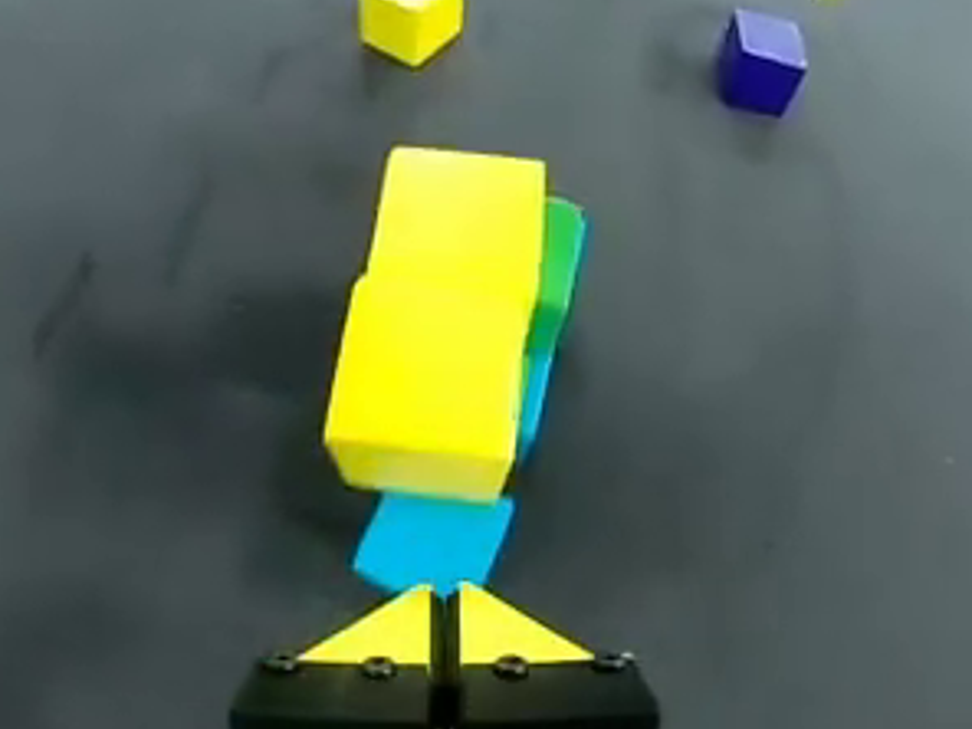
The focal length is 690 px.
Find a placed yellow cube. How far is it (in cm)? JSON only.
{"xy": [458, 224], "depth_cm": 13.0}
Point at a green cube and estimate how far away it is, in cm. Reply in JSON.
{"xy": [566, 257], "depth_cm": 16.5}
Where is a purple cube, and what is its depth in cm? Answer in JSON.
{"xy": [763, 50], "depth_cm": 24.3}
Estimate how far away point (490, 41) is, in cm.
27.9
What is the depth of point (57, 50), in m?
0.28
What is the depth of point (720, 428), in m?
0.20
